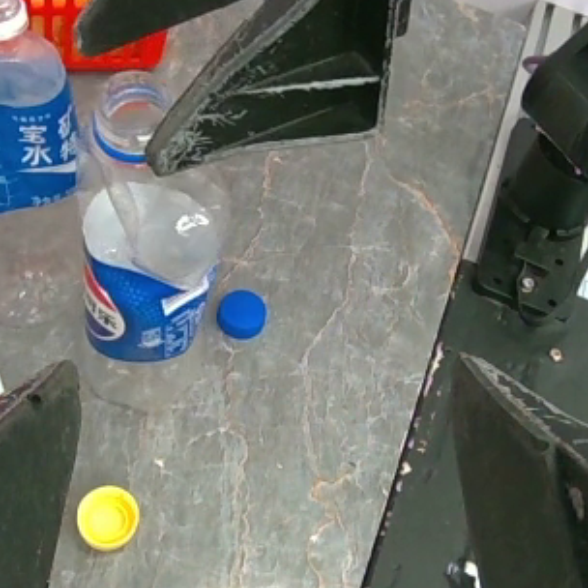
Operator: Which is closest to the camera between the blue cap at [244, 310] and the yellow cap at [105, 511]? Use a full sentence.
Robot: The blue cap at [244, 310] and the yellow cap at [105, 511] differ in depth, and the closer of them is the yellow cap.
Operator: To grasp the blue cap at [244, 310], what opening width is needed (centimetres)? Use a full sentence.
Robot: A gripper closing on the blue cap at [244, 310] needs an opening of about 3.0 centimetres.
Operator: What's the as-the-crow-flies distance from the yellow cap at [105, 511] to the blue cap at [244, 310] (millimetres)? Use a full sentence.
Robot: The actual distance between the yellow cap at [105, 511] and the blue cap at [244, 310] is close to 147 millimetres.
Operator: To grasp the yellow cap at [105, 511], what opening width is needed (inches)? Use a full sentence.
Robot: Side to side, the width of the yellow cap at [105, 511] is about 1.2 inches.
